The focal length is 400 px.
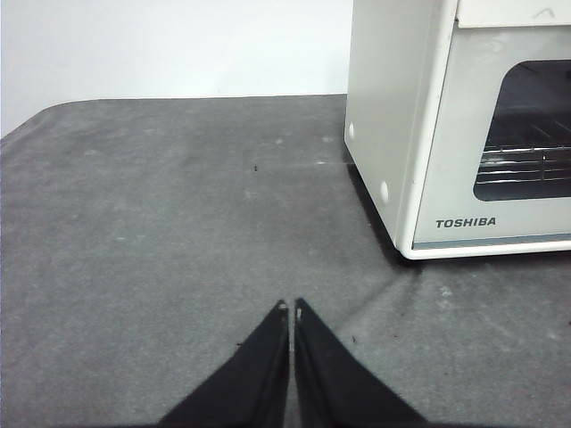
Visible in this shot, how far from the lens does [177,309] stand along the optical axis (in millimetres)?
283

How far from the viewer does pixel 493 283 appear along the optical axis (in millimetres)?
302

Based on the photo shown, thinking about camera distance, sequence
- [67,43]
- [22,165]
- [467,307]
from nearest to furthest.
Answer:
[467,307]
[22,165]
[67,43]

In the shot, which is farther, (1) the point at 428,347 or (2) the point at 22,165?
(2) the point at 22,165

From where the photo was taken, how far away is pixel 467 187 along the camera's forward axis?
25.9 centimetres

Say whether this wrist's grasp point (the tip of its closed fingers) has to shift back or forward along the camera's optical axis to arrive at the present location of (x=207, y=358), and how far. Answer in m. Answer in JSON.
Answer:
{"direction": "forward", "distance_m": 0.116}

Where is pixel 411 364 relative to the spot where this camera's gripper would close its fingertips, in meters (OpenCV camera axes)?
(0.072, 0.063, 0.112)

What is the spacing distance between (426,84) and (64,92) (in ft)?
2.139

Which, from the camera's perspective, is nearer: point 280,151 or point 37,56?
point 280,151

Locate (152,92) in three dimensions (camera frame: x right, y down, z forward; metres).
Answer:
(-0.237, -0.207, 0.687)

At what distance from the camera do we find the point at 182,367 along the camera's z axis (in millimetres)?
243

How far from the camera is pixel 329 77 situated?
69.7 centimetres

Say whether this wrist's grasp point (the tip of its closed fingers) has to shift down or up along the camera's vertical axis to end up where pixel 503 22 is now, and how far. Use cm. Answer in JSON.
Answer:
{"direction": "up", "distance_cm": 12.3}

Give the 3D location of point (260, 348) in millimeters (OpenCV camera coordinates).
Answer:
(-7, 29, 89)

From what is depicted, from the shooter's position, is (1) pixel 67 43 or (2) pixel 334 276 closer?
(2) pixel 334 276

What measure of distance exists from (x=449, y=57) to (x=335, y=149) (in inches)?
11.91

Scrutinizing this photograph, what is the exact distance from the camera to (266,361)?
8.3cm

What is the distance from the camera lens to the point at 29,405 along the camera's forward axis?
224 mm

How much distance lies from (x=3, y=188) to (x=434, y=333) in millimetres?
448

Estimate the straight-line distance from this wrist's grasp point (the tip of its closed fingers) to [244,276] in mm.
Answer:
183

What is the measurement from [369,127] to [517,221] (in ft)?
0.441

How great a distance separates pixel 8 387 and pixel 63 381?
0.103 ft

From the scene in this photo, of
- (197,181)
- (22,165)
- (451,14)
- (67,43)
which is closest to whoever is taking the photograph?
(451,14)

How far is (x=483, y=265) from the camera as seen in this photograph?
0.320m

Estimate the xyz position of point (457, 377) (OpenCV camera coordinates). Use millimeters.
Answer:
(96, 95, 237)

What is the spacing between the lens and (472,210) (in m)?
0.270

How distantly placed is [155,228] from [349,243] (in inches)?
6.85
